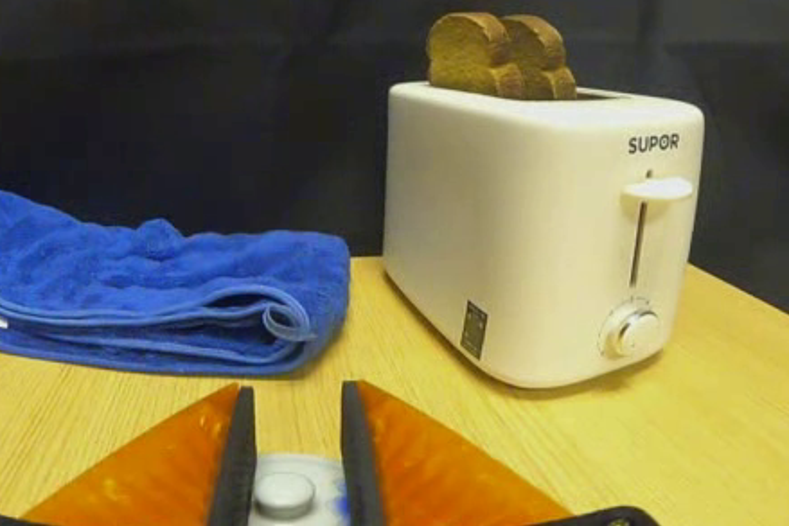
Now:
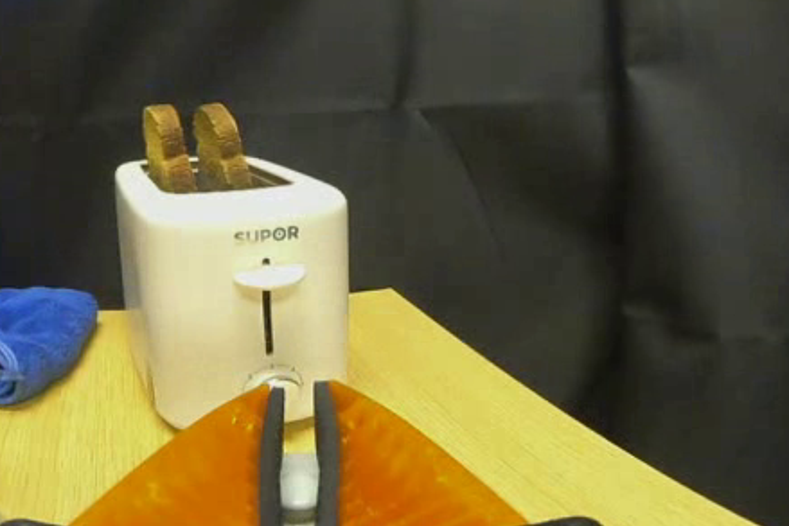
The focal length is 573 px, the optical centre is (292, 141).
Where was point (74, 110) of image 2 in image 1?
[324, 28]
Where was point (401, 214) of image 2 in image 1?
hidden
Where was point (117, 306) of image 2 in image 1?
[373, 251]
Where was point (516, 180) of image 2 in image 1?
[759, 125]
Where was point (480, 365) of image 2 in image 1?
[763, 307]
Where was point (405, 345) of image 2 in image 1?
[684, 291]
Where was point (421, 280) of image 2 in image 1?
hidden
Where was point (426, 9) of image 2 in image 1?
out of view
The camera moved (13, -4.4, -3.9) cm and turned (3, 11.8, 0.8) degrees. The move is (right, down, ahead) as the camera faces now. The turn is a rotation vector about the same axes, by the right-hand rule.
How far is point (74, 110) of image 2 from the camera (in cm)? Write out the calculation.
Same point in image 1: (324, 28)
Lens distortion: too large to triangulate
Depth by eye: about 48.2 cm
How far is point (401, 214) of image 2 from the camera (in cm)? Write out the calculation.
Same point in image 1: hidden, so can't triangulate
Depth by eye: about 59.2 cm
